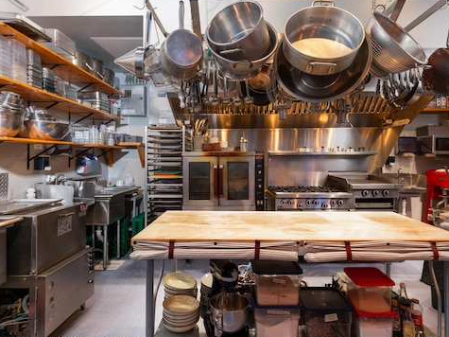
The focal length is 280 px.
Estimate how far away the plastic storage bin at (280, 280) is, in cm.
162.6
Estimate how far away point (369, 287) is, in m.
1.625
